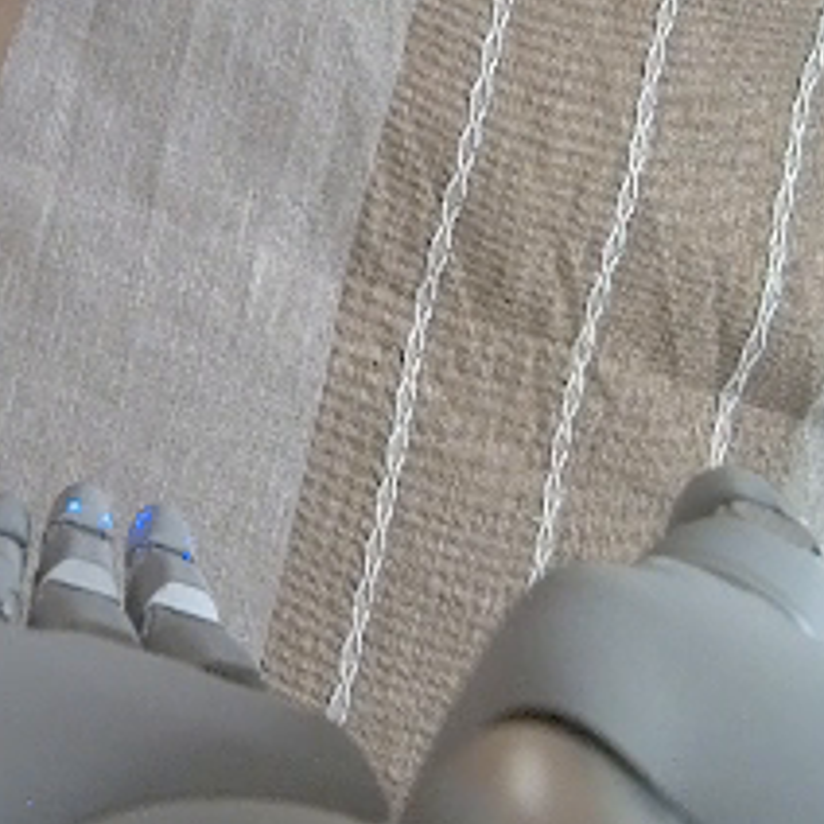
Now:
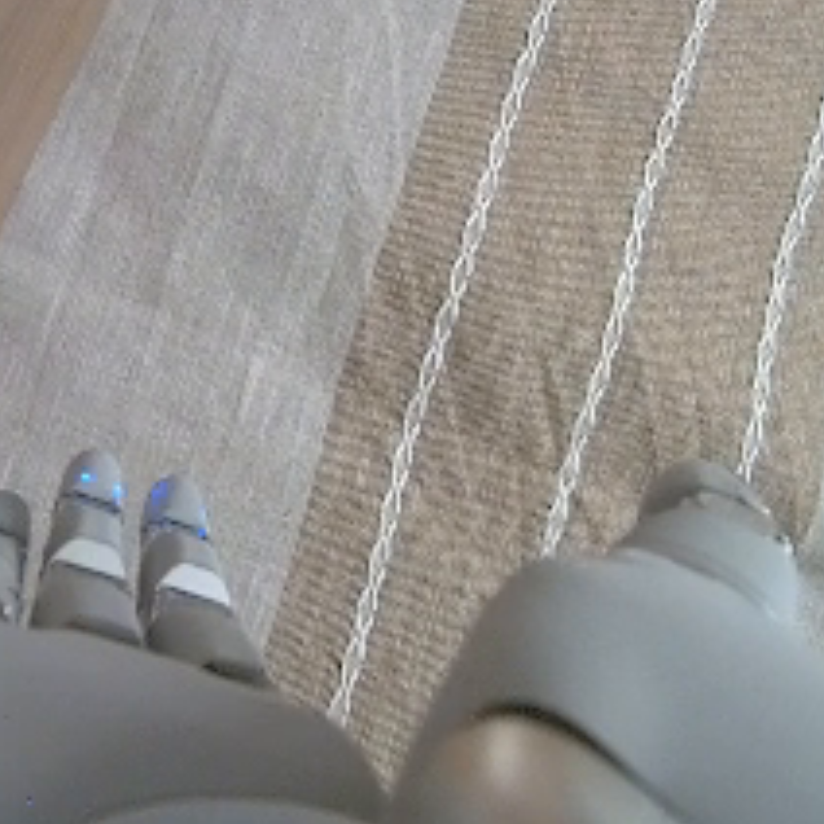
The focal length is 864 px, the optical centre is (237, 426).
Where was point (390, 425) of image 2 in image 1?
[402, 310]
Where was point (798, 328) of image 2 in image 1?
[817, 175]
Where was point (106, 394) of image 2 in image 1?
[108, 301]
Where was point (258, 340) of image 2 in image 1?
[261, 231]
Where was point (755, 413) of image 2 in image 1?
[772, 271]
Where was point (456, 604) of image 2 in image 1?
[476, 487]
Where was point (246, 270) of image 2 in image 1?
[243, 157]
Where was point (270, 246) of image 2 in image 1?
[266, 130]
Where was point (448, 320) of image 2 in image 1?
[457, 195]
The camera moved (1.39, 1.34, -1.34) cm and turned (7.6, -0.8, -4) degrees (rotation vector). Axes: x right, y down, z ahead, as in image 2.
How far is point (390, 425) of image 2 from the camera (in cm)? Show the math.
Match in image 1: (402, 310)
Lens distortion: small, but non-square pixels can throw off triangulation
Estimated depth ≈ 55.8 cm
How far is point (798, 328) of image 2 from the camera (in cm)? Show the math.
Match in image 1: (817, 175)
Lens distortion: small, but non-square pixels can throw off triangulation
Estimated depth ≈ 59.2 cm
